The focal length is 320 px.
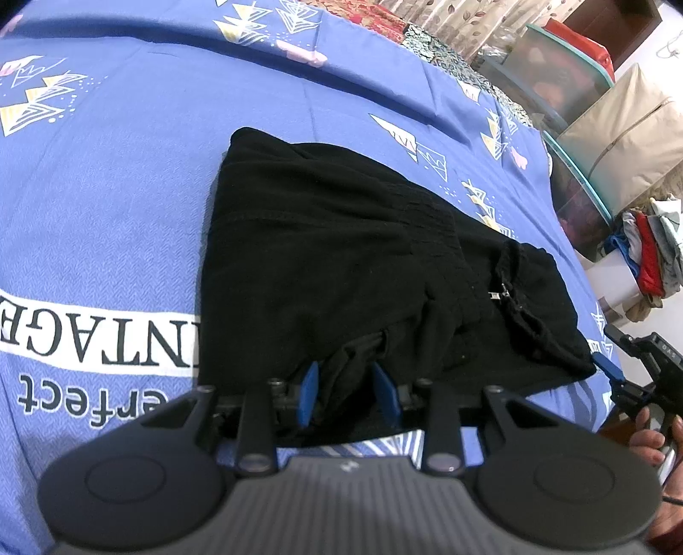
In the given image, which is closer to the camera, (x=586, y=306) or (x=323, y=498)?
(x=323, y=498)

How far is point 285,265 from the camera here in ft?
0.524

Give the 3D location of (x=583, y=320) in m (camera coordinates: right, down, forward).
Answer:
(0.389, 0.042, 0.431)

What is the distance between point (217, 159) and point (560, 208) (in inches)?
34.21

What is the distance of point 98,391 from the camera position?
0.359 feet

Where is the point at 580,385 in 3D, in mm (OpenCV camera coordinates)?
(308, 121, 335)

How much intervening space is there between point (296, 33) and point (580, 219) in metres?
0.811

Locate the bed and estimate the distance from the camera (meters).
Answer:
[107,205], 0.155 meters

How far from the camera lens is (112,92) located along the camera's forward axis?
198 mm

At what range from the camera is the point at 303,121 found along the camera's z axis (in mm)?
330

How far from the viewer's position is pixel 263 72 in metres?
0.355

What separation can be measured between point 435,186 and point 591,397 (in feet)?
1.224

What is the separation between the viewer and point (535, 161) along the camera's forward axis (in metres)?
0.682

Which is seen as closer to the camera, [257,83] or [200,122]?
[200,122]

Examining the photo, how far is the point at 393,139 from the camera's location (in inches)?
16.17

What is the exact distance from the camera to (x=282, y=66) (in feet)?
1.239

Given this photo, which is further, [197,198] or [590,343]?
[590,343]

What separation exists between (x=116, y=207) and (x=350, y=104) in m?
0.373
